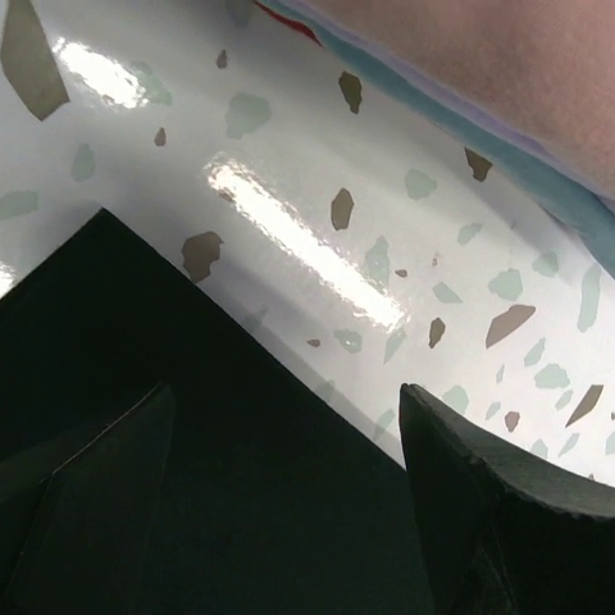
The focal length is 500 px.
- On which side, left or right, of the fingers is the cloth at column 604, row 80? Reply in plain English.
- Should be right.
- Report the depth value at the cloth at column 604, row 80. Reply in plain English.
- Approximately 7.7 centimetres.
